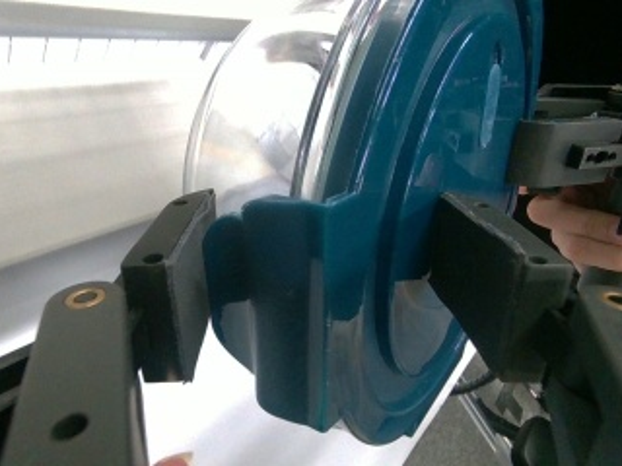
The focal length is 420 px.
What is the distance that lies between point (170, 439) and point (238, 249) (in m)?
0.237

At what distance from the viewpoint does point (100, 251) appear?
0.306 m

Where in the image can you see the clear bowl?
[263,107]

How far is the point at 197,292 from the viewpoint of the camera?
0.090 m

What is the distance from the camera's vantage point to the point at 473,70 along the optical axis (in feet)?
0.388

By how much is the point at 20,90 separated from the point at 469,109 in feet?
1.096

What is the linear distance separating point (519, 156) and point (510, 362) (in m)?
0.110

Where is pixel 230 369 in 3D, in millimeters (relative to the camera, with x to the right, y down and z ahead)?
(-63, 106, 325)

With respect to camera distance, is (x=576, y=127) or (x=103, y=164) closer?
(x=576, y=127)

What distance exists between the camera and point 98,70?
1.199ft

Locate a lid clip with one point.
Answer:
[296,292]

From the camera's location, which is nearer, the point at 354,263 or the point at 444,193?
the point at 354,263

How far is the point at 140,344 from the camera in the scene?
0.074 metres

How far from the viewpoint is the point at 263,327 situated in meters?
0.095

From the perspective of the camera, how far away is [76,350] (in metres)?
0.060

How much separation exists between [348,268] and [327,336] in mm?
15

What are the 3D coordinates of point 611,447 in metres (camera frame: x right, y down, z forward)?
(0.040, 0.028, 0.056)

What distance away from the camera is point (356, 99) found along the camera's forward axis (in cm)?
8.8
